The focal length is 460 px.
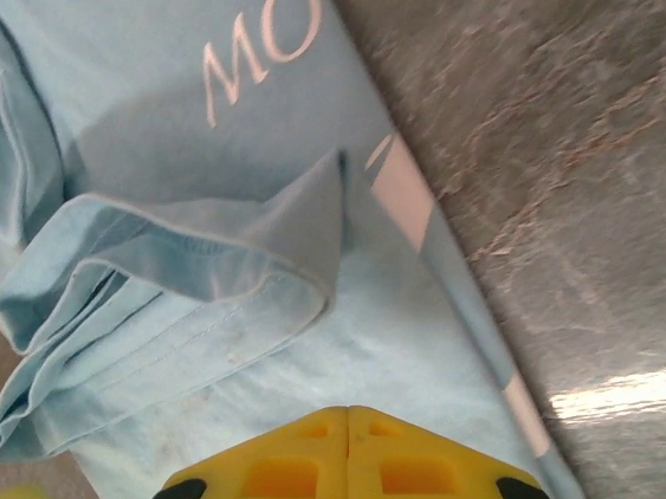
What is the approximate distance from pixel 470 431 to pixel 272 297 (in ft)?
0.21

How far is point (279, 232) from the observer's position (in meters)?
0.10

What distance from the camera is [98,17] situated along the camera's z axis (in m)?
0.13

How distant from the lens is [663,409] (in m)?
0.11

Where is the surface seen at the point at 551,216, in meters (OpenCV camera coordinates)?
(0.050, -0.007, 0.104)

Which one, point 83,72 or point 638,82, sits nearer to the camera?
point 638,82

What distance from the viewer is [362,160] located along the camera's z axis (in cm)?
11.2

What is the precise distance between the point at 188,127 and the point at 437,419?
0.10m

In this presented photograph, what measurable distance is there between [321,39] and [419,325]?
0.242ft

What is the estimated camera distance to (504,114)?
0.329 feet

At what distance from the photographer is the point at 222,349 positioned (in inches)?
5.55

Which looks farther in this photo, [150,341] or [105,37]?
[150,341]

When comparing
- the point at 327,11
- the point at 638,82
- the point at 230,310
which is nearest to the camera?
the point at 638,82

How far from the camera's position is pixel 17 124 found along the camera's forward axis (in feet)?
0.47

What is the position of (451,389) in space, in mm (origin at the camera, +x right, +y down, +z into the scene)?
(31, 36, 119)

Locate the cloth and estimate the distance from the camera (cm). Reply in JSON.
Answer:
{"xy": [202, 92], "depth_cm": 12.2}

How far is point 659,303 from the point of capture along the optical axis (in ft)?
0.33

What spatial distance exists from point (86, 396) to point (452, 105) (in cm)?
17.7
